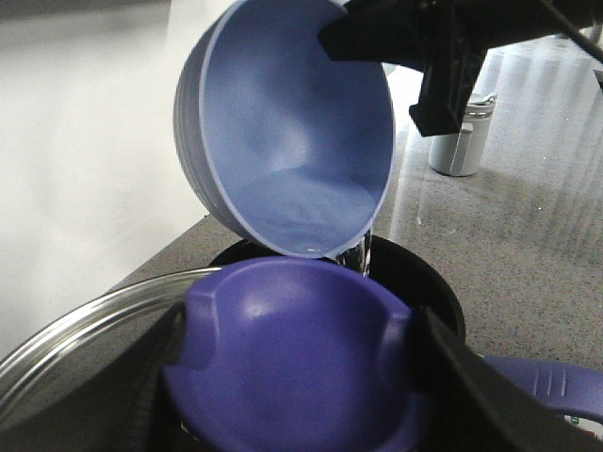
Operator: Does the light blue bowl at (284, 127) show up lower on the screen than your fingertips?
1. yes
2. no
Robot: 2.
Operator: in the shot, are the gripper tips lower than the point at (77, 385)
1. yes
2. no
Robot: 2.
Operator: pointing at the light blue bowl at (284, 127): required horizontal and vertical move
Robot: left: 0.9 cm; up: 1.3 cm
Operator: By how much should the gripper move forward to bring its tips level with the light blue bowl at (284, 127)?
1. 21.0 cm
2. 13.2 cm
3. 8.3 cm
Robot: 1.
